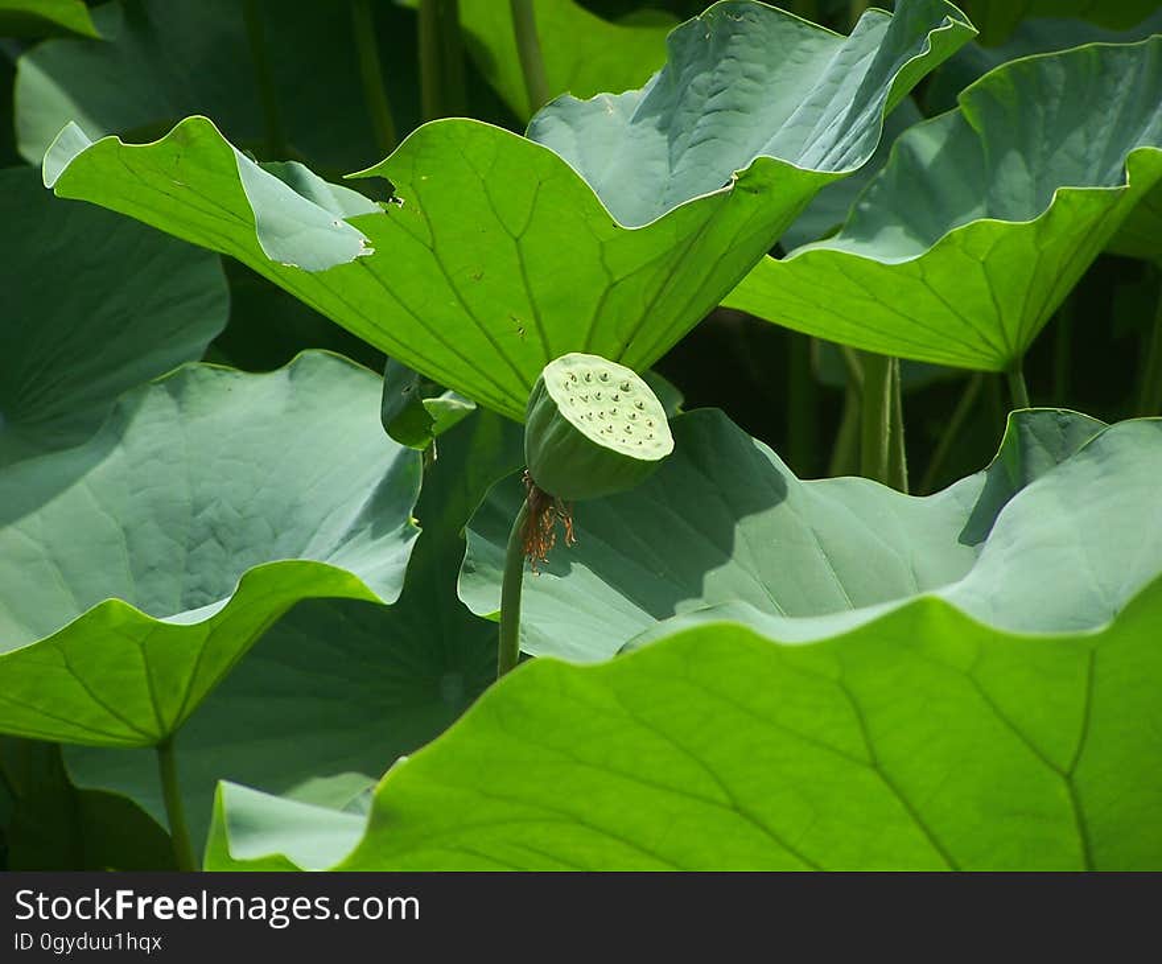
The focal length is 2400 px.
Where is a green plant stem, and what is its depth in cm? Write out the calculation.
Position in the image: (511, 596)
Edges: (499, 678), (520, 503)
Apparent span = √((520 − 499)² + (678 − 503)²) = 176 px
Actual span ≈ 10.9 cm
Distance from the camera = focal length × actual span ÷ apparent span = 2400 × 10.9 ÷ 176 = 148.6 cm
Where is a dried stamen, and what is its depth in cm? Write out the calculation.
Position in the image: (543, 523)
Edges: (527, 469), (539, 571)
Apparent span = √((539 − 527)² + (571 − 469)²) = 103 px
Actual span ≈ 6.4 cm
Distance from the camera = focal length × actual span ÷ apparent span = 2400 × 6.4 ÷ 103 = 149.1 cm
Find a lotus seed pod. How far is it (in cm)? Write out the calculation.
Position in the image: (593, 429)
Edges: (530, 398), (660, 461)
Apparent span = √((660 − 530)² + (461 − 398)²) = 144 px
Actual span ≈ 8.8 cm
Distance from the camera = focal length × actual span ÷ apparent span = 2400 × 8.8 ÷ 144 = 146.7 cm
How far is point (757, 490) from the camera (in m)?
1.718
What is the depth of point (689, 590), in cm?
166.1
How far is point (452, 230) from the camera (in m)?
1.605
